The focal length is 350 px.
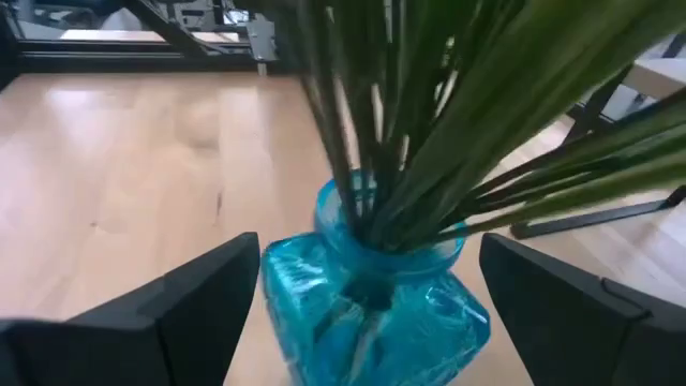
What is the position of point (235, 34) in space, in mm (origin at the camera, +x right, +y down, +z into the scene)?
(-180, -266, 583)

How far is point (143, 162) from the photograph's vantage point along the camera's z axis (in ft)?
1.040

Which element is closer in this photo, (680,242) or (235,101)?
(680,242)

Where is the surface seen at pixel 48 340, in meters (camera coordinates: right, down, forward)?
(-0.031, 0.016, 0.036)

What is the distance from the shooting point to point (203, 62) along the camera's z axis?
18.96 inches

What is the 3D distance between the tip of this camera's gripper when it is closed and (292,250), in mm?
36

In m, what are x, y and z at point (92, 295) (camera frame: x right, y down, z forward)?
(-0.152, 0.063, 0.210)

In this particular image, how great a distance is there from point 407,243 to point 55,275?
240 mm

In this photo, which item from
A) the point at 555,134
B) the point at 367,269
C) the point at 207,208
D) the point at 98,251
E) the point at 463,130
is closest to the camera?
the point at 463,130

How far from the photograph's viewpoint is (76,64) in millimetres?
442

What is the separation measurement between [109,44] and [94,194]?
0.315 m

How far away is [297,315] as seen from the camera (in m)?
0.118

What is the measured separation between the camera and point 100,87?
1.386 ft

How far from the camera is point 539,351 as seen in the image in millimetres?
81

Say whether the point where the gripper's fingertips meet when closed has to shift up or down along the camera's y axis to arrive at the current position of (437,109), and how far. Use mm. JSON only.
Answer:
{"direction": "up", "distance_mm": 35}

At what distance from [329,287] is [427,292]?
0.033 metres

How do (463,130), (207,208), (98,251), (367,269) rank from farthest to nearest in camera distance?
(207,208)
(98,251)
(367,269)
(463,130)

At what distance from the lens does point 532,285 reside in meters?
0.082

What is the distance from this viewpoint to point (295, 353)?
121 mm

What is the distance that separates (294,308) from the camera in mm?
118

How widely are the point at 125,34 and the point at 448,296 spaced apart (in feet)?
2.070

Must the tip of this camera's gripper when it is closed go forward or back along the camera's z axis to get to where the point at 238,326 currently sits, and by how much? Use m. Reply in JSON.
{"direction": "back", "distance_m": 0.020}

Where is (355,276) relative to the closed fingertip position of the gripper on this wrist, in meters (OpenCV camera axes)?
(-0.006, 0.008, 0.000)

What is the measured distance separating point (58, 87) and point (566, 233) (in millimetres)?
570

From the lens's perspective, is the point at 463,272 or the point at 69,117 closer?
the point at 463,272

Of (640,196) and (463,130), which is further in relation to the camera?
(640,196)

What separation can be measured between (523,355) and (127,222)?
0.885ft
